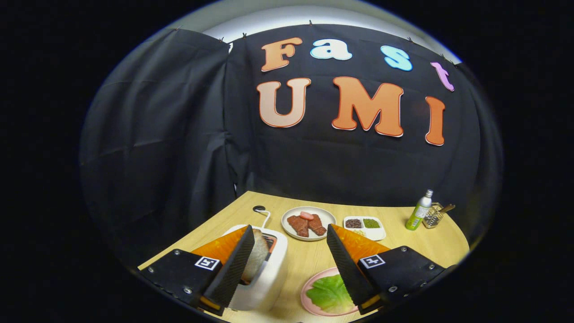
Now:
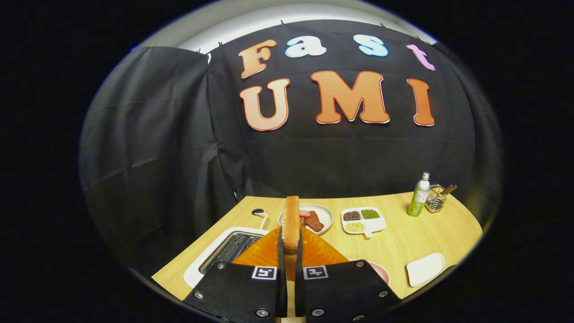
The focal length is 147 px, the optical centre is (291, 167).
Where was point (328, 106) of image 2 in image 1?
[345, 112]
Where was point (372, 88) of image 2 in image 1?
[391, 100]
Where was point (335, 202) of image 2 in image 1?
[338, 208]
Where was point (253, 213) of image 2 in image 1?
[254, 210]
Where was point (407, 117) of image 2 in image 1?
[419, 134]
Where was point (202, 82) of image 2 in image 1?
[220, 70]
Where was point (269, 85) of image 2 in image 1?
[289, 82]
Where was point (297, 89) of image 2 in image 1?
[317, 91]
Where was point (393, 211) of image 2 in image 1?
[392, 223]
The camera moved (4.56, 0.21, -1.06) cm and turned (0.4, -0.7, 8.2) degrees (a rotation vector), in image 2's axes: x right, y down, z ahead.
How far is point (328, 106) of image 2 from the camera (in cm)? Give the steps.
Match in image 1: (345, 112)
Lens distortion: too large to triangulate
Depth by eye ≈ 64.0 cm
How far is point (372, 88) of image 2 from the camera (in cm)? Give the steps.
Match in image 1: (391, 100)
Lens distortion: too large to triangulate
Depth by eye ≈ 52.7 cm
